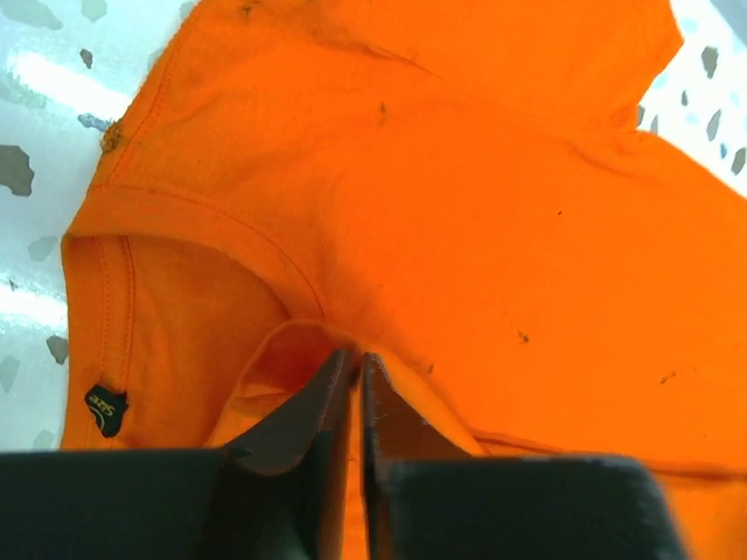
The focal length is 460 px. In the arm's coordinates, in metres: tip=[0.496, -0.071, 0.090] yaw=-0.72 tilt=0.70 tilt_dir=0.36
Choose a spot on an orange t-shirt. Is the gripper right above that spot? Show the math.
Orange t-shirt: at (424, 183)
Going straight down, the gripper lands at: (304, 301)
Error right in the picture ≈ 0.062 m
Error up in the picture ≈ 0.054 m
Picture right, in the arm's axes = (cos(yaw), sin(yaw)) = (cos(-0.72), sin(-0.72)) = (0.752, -0.659)
Picture up, in the arm's axes = (-sin(yaw), cos(yaw)) = (0.659, 0.752)
Move = error right × picture right + error up × picture up = 0.062 × (0.752, -0.659) + 0.054 × (0.659, 0.752) = (0.082, 0.000) m
Goal = tip + move = (0.496, -0.071) + (0.082, 0.000) = (0.578, -0.071) m
Length of the move = √(0.082² + 0.000²) = 0.082 m
Lined up (within 0.02 m)? 0.082 ≥ 0.02, so no
